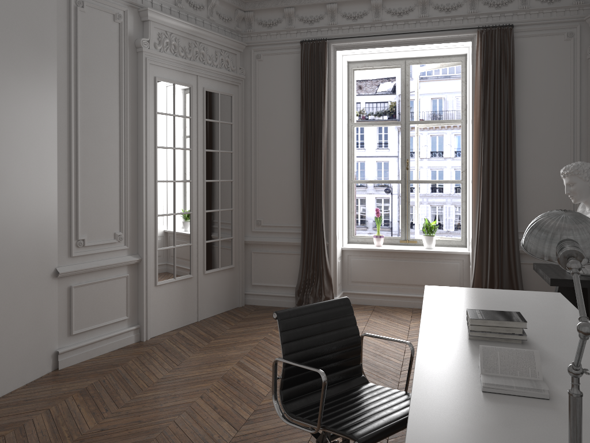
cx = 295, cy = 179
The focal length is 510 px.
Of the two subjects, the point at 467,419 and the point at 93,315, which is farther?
the point at 93,315

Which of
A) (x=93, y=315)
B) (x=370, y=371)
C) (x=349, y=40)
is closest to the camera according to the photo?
(x=370, y=371)

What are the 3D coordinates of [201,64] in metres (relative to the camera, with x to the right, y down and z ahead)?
(-1.00, -1.23, 5.45)

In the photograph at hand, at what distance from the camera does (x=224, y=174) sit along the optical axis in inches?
230

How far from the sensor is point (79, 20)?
14.1ft

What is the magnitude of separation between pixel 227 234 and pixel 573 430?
4846 millimetres

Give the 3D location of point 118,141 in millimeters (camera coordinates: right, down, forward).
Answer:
(-1606, -355, 4631)

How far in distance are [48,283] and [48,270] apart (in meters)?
0.10

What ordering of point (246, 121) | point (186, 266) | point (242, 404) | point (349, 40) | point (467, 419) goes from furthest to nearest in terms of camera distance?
point (246, 121), point (349, 40), point (186, 266), point (242, 404), point (467, 419)

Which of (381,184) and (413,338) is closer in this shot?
(413,338)

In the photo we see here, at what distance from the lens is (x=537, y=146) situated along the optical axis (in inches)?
210

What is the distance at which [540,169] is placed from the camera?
5321mm

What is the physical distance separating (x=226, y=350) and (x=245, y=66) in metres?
3.35

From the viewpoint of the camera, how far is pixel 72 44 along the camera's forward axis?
4.22 metres

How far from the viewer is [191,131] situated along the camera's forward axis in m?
5.36

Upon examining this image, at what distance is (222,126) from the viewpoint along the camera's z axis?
5.81m

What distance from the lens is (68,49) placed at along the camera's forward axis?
4.20m

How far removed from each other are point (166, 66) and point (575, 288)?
4.50m

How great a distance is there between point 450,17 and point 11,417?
530 centimetres

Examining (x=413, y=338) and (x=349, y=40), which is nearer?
(x=413, y=338)

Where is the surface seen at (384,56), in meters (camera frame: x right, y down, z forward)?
(1.09, -1.51, 6.21)

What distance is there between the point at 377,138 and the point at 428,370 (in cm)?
739

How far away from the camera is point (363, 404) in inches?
89.2
